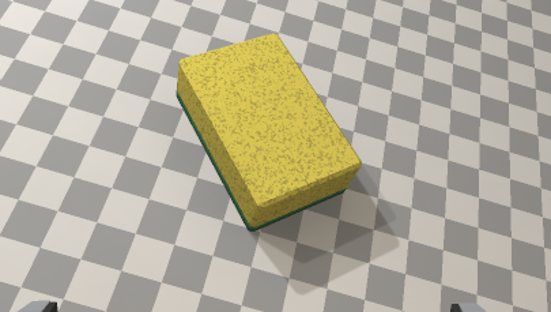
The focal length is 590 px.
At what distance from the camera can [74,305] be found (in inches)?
11.99

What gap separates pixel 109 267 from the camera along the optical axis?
12.52 inches

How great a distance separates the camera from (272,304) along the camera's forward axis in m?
0.326

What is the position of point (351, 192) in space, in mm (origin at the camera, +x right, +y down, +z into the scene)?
(48, 23, 372)

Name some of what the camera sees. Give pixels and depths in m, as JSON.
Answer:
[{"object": "sponge", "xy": [264, 130], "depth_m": 0.339}]

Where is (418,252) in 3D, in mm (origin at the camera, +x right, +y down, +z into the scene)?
(86, 58, 360)

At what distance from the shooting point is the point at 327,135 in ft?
1.136

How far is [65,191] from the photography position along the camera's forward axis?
1.097 feet

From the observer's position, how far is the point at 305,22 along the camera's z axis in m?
0.440

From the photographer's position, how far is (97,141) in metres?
0.355

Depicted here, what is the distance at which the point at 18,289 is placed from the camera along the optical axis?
303 mm
